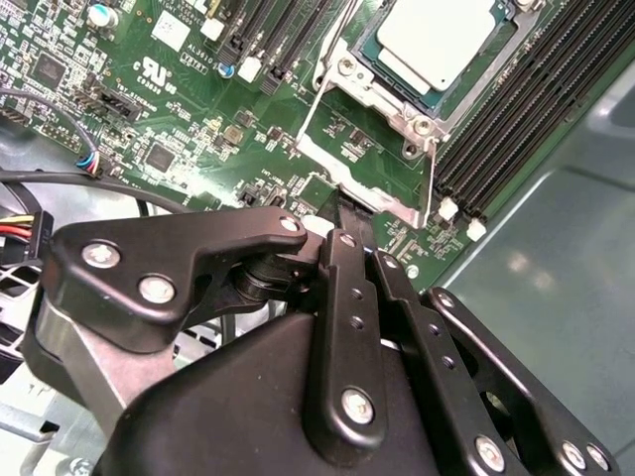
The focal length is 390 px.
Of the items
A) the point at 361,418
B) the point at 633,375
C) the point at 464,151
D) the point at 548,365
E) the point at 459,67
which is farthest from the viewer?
the point at 464,151

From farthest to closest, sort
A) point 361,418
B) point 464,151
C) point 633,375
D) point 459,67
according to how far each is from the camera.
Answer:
1. point 464,151
2. point 459,67
3. point 633,375
4. point 361,418

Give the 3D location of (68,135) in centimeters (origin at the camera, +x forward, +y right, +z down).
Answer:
(18.4, -11.7, -4.7)

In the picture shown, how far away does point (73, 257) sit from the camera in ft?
0.219

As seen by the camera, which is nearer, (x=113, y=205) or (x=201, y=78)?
(x=201, y=78)

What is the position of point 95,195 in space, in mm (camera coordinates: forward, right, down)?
(208, -117, -21)

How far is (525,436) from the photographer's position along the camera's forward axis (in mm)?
89

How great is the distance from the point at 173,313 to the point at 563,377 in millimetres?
140

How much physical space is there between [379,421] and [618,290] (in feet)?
0.414

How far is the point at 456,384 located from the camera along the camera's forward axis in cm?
8.1

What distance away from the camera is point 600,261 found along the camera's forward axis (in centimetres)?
15.2

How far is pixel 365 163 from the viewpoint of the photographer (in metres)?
0.200

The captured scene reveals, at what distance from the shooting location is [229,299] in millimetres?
113

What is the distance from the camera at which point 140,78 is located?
177mm

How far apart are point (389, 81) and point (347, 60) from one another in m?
0.022

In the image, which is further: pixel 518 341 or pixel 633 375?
pixel 518 341

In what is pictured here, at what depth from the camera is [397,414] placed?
75 mm

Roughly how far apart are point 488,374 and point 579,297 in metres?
0.074

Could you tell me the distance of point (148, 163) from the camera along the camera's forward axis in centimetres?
19.1

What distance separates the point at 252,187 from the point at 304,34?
0.075 m

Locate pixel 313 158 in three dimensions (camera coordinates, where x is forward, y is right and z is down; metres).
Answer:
(0.193, -0.001, -0.038)

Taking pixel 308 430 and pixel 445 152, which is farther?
pixel 445 152

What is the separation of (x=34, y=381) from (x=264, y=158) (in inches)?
5.31
